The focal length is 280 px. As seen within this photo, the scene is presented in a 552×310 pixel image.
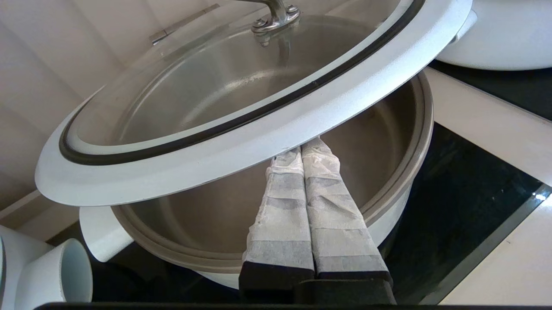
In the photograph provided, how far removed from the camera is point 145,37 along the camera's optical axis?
39.7cm

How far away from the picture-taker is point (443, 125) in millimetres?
349

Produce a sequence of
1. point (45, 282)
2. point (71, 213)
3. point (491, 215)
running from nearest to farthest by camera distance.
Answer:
point (45, 282) → point (491, 215) → point (71, 213)

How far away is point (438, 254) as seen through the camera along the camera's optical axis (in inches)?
10.92

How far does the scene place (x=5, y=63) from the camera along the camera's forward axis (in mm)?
328

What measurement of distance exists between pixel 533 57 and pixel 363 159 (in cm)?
24.6

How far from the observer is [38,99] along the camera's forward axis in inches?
14.43

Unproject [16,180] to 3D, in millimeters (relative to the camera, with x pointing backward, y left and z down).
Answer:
(-410, 386, 31)

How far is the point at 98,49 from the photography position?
37.3 centimetres

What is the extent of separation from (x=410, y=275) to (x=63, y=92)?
0.482m

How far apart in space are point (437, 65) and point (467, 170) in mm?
174

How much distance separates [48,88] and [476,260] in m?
0.540

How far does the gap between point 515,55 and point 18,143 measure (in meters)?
0.657

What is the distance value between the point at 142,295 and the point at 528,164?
445 millimetres

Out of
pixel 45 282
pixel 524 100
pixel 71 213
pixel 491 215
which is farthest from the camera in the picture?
pixel 71 213

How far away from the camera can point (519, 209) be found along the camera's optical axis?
0.283 metres

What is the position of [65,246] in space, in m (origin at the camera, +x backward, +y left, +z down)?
(-0.267, 0.204, 0.084)

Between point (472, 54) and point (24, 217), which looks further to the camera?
point (24, 217)

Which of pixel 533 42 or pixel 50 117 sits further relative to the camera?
pixel 50 117

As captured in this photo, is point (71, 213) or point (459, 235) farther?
point (71, 213)

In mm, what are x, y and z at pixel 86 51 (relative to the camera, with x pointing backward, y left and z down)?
(-365, 252, -143)

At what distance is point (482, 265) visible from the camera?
263 millimetres

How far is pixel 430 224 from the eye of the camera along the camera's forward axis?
0.976ft
